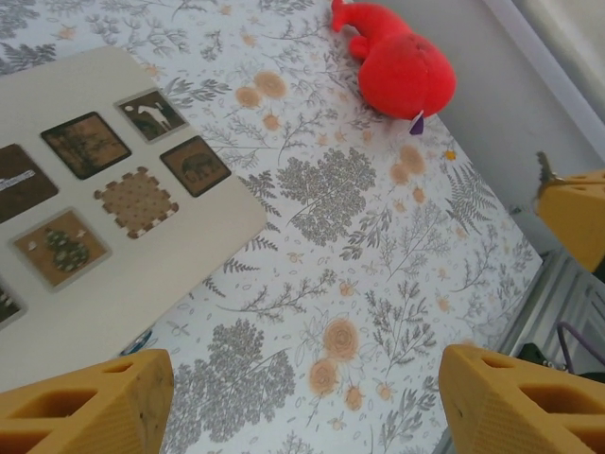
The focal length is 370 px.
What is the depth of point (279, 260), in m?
0.370
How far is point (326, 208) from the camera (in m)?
0.421
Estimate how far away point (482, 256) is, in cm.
51.9
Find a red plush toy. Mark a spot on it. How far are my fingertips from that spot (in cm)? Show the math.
Where the fingertips would meet: at (305, 365), depth ~ 9.3 cm
Red plush toy: at (406, 76), depth ~ 45.6 cm
Ahead = object depth - fingertip depth = 45.6 - 9.3 = 36.3 cm
Right of the fingertips ~ 13.2 cm
Down from the fingertips ~ -22.1 cm
Total distance = sqrt(ahead**2 + right**2 + down**2) = sqrt(36.3**2 + 13.2**2 + (-22.1)**2) = 44.5 cm
